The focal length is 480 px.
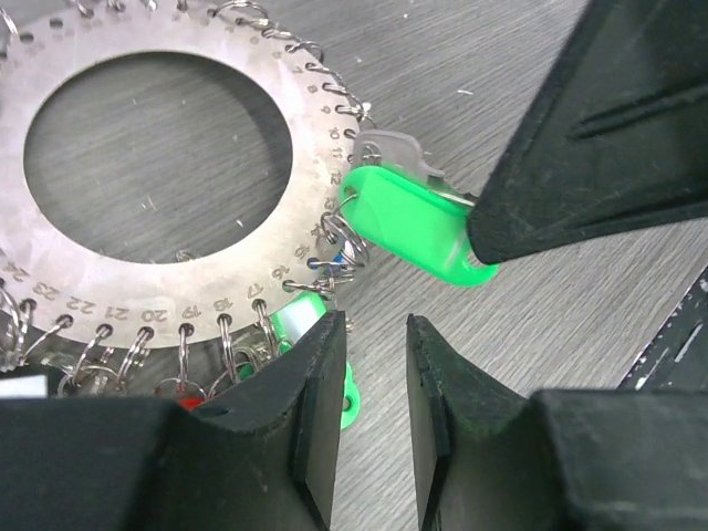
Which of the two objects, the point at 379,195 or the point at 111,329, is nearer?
the point at 379,195

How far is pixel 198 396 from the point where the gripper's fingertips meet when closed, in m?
0.063

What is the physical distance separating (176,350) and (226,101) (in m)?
0.103

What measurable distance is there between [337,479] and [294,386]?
0.354 feet

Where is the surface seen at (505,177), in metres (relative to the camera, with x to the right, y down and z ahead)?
(0.035, -0.020, 0.108)

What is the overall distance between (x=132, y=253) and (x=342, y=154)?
0.273 feet

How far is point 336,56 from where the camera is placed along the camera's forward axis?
0.747 ft

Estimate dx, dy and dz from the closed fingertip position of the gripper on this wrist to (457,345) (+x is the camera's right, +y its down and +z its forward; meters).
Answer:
(0.040, 0.017, 0.064)

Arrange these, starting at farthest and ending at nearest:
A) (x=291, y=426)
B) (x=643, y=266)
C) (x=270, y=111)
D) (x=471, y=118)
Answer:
(x=643, y=266) → (x=471, y=118) → (x=270, y=111) → (x=291, y=426)

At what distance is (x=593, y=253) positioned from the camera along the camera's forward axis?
261 millimetres

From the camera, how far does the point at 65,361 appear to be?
6.06 inches

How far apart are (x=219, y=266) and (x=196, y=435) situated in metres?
0.124

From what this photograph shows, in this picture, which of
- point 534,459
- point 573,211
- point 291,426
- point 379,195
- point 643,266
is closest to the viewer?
point 534,459

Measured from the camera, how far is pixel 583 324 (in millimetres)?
245

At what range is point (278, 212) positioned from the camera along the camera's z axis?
0.171 metres

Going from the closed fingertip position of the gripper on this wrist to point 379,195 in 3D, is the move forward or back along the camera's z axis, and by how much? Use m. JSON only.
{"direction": "back", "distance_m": 0.022}

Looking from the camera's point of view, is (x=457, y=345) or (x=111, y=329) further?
(x=457, y=345)

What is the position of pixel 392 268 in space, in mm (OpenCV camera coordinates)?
(17, 1, 211)

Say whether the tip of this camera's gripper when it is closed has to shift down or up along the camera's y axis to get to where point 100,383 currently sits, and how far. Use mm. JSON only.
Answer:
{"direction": "down", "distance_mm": 18}

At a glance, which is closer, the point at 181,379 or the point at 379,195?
the point at 379,195

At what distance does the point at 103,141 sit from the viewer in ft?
0.587

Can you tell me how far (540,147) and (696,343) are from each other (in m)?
0.252

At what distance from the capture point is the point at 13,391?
14.5 centimetres

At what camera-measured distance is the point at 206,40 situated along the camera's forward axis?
19.1cm

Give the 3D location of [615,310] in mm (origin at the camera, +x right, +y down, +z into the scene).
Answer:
(146, 25, 257)

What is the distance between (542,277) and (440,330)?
0.070 meters

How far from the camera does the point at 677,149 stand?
9.3 cm
